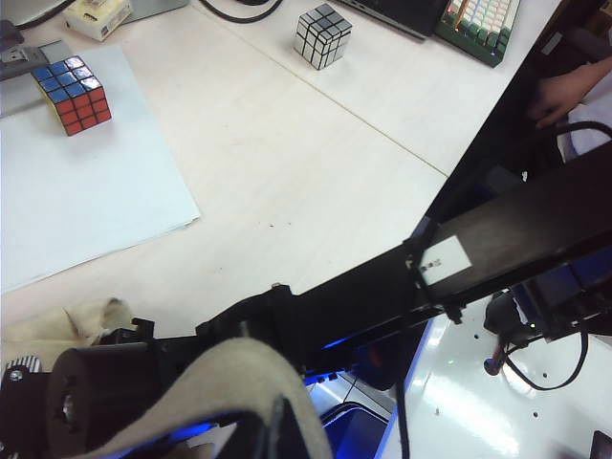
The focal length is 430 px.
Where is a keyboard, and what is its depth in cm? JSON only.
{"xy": [476, 26], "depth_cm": 75.9}
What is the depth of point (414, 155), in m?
0.649
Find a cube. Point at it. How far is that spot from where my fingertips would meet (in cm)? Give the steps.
Where the fingertips would meet: pixel (271, 404), depth ≈ 9.5 cm
Cube: pixel (323, 32), depth ≈ 64.1 cm
Ahead = object depth - fingertip depth = 64.1 - 9.5 = 54.6 cm
Right of the fingertips ≈ 2.3 cm
Down from the fingertips ≈ -32.9 cm
Total distance = sqrt(ahead^2 + right^2 + down^2) = sqrt(54.6^2 + 2.3^2 + (-32.9)^2) = 63.8 cm
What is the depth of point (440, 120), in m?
0.690
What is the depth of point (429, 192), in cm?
62.2
